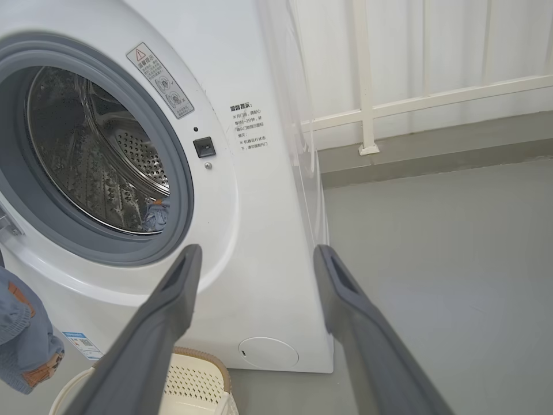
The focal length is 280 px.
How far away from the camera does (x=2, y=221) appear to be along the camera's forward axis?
414mm

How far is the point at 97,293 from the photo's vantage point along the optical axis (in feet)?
1.566

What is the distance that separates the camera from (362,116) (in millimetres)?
1003

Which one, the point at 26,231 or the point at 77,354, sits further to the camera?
the point at 77,354

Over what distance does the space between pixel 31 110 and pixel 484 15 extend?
114.8cm

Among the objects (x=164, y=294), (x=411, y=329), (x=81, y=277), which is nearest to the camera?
(x=164, y=294)

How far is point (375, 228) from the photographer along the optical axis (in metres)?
0.821

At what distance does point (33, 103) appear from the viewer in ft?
1.312

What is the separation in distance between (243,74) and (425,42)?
0.855 m

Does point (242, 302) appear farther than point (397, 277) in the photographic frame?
No

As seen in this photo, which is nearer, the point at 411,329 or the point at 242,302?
the point at 242,302

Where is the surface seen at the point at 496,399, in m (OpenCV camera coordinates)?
(0.328, 0.286, 0.432)

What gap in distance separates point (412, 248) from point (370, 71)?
0.564 metres

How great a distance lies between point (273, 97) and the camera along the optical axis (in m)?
0.263

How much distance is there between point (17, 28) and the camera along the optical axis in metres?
0.266

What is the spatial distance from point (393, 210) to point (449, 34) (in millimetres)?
557

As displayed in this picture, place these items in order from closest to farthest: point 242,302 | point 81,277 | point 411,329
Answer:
point 242,302 < point 81,277 < point 411,329

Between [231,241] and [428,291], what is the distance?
47.2cm

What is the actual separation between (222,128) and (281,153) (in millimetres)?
71

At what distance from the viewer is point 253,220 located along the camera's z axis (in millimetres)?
338

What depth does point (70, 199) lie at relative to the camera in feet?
1.603

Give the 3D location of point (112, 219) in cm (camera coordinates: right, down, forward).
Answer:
(-32.8, 2.4, 53.6)

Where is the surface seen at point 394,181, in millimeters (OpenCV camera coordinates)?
(393, -85, 983)
